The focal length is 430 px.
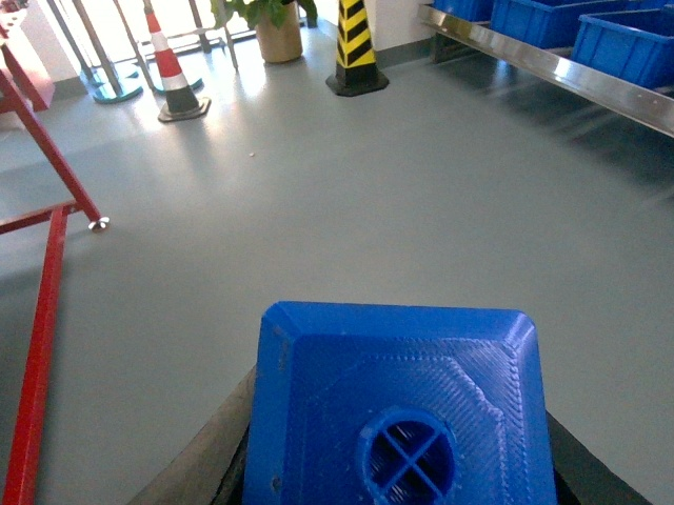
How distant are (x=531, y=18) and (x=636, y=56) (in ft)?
1.751

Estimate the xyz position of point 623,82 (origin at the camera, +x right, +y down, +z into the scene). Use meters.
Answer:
(1.009, -0.657, 1.534)

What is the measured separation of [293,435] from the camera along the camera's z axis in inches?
2.45

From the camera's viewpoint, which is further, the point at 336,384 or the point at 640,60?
the point at 640,60

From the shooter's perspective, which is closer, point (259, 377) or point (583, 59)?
point (259, 377)

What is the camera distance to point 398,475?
6.1 centimetres

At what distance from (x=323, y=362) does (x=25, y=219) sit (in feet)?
6.819

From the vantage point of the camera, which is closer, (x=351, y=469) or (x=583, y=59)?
(x=351, y=469)

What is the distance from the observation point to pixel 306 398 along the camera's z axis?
2.47 inches

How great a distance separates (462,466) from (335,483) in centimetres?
1.9

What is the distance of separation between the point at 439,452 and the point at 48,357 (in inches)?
58.55

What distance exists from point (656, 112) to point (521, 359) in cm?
182.4

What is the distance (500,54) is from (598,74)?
1.810 ft

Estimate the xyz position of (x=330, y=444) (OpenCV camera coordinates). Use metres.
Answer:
(-0.002, 0.027, 0.062)

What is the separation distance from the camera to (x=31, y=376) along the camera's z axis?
1155 mm

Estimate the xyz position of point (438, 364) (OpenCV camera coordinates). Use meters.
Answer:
(0.014, 0.016, 0.065)

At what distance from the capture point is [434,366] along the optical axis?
6.5 centimetres

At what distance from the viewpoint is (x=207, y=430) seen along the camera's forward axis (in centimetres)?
7.1

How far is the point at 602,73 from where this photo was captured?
160.3cm

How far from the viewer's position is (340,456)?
0.201 ft

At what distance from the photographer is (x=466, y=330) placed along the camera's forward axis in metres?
0.067
